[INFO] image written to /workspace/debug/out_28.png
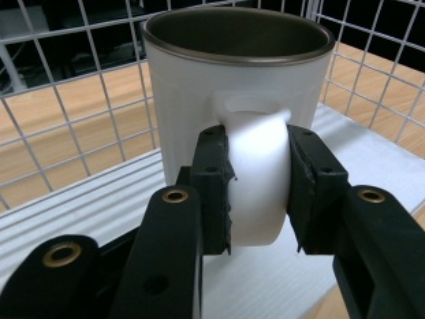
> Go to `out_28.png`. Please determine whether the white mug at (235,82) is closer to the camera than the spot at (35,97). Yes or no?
yes
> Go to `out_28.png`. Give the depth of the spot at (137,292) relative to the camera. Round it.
about 5 centimeters
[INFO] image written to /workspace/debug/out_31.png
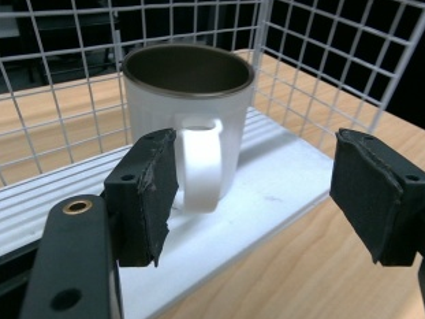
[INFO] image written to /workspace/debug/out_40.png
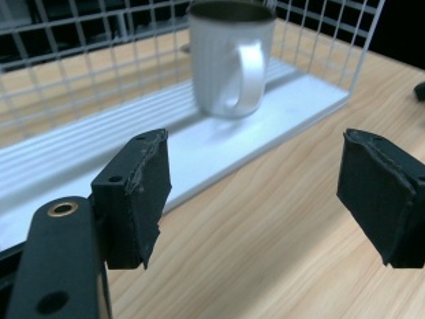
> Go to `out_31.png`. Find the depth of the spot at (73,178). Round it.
about 25 centimeters
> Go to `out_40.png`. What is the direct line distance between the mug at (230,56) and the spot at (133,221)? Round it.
about 23 centimeters
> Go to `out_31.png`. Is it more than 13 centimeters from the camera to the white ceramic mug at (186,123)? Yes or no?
yes
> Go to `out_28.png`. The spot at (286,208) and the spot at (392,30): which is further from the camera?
the spot at (392,30)
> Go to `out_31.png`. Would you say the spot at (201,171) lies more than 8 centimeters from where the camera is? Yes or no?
yes
